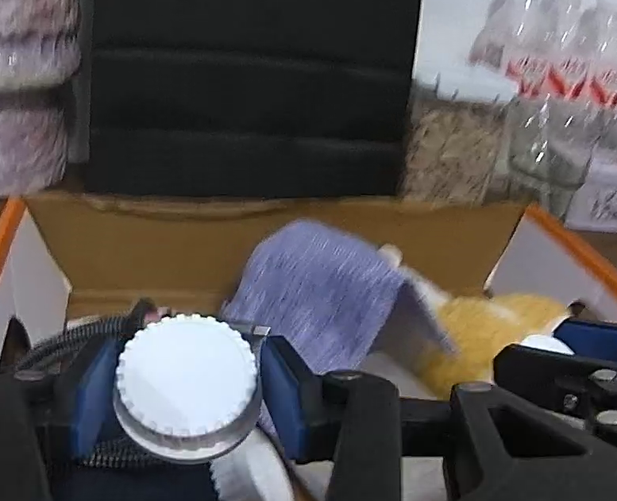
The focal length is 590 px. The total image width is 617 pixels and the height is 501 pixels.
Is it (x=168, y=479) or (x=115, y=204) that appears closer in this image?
(x=168, y=479)

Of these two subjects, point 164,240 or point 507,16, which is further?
point 507,16

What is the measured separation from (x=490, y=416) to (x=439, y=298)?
213 mm

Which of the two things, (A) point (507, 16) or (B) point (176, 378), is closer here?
(B) point (176, 378)

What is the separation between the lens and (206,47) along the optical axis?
0.425 meters

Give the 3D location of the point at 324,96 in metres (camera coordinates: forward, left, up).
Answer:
(0.461, -0.015, 0.121)

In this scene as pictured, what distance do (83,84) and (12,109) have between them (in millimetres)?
74

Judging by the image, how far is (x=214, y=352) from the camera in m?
0.142

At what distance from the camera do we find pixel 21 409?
0.084 metres

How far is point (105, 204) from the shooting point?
0.314 metres

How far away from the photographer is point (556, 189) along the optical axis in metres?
0.530

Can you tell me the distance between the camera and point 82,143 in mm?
493

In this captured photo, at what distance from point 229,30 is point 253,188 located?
0.425 feet

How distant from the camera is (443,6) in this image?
56.1cm

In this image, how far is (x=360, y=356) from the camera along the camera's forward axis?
23.4 centimetres

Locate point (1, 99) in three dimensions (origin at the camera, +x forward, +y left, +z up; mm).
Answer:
(405, 236, 117)

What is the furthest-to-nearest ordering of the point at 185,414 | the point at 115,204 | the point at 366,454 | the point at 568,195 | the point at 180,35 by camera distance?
the point at 568,195, the point at 180,35, the point at 115,204, the point at 185,414, the point at 366,454

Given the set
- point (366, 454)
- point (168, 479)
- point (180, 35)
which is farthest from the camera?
point (180, 35)

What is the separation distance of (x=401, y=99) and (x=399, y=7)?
0.076 m

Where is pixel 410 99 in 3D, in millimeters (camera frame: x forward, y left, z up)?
(486, -88, 124)

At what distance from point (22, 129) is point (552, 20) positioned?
0.533 meters

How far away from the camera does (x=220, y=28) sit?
1.382 ft

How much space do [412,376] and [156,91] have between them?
0.292 metres
